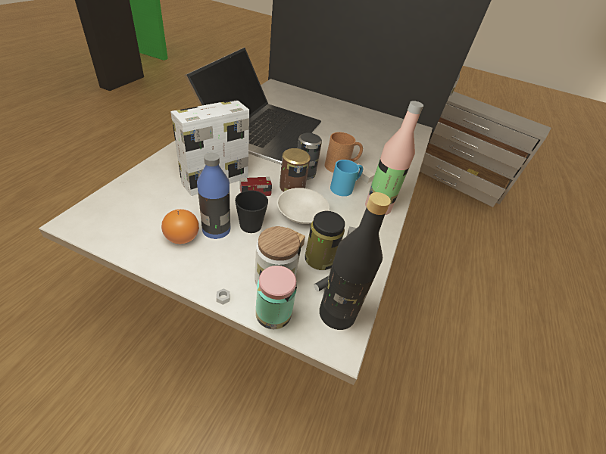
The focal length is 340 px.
Input: What distance is the nut at <223, 293> from the camera at?
[a] 674 millimeters
[b] 454 millimeters
Output: a
Input: Which is further into the scene, point <448, 158> or the jar at <275, 296>?
[a] the jar at <275, 296>
[b] point <448, 158>
Output: b
Input: How distant is the nut at <223, 293> from the jar at <275, 296>?
[a] 82 millimeters
[b] 159 millimeters
[c] 42 millimeters
[d] 310 millimeters
Output: b
Input: Report the depth value at the bottle at <354, 267>.
[a] 157 millimeters
[b] 288 millimeters
[c] 528 millimeters
Output: c
